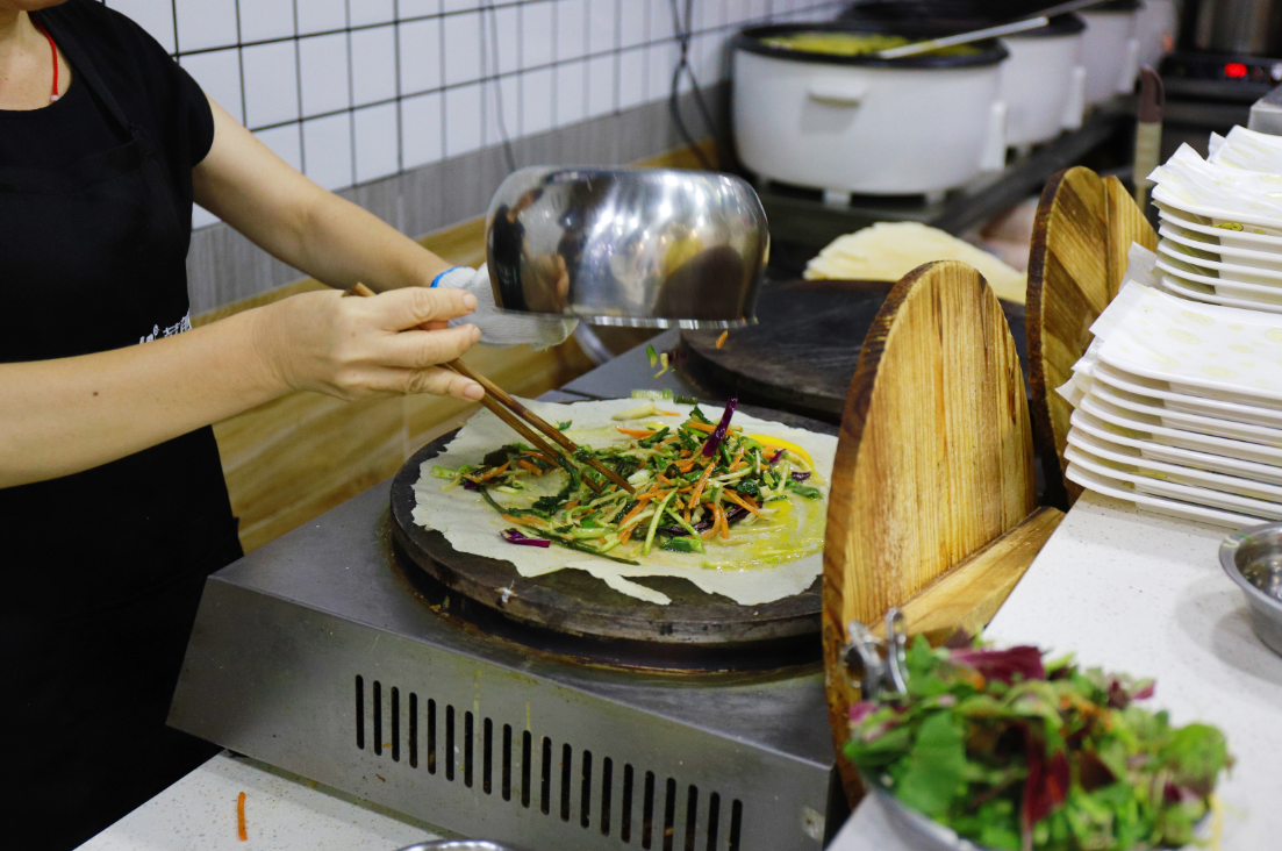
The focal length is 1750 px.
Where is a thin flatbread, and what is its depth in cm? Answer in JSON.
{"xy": [709, 572], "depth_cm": 137.9}
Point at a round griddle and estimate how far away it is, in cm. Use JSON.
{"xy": [602, 606], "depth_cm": 131.1}
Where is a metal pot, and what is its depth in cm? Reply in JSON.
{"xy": [867, 113], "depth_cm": 272.0}
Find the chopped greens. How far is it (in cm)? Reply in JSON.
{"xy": [663, 485], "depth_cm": 147.5}
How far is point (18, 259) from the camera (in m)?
1.444
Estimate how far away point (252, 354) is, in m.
1.378
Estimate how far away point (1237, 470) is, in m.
1.325
